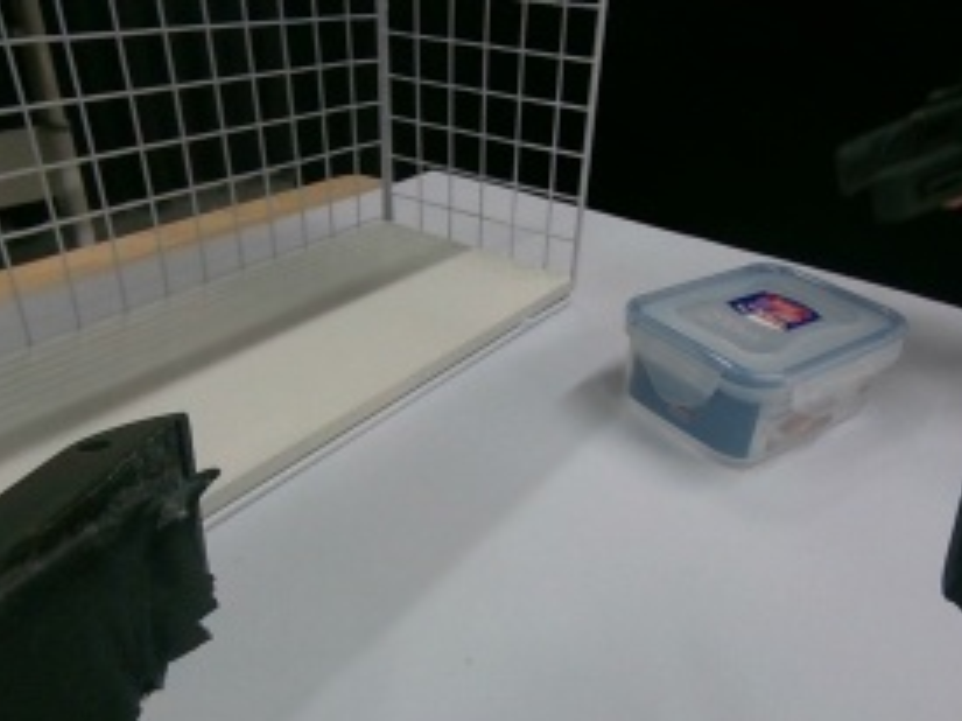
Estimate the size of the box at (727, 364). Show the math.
True span: about 12.2 cm
Opposite edges: (631, 364), (890, 364)
Apparent span = 890 - 631 = 259 px
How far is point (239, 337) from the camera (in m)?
0.386
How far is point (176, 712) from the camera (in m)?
0.221
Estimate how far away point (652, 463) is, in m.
0.341
